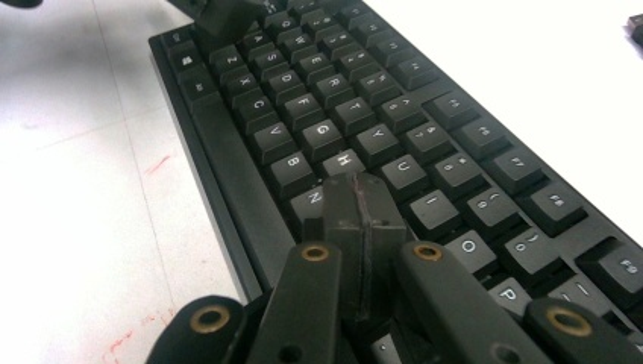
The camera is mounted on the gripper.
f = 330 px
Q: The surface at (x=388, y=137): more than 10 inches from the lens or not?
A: No
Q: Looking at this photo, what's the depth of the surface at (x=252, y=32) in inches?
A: 7.3 inches
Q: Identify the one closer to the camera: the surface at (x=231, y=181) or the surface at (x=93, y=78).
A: The surface at (x=231, y=181)
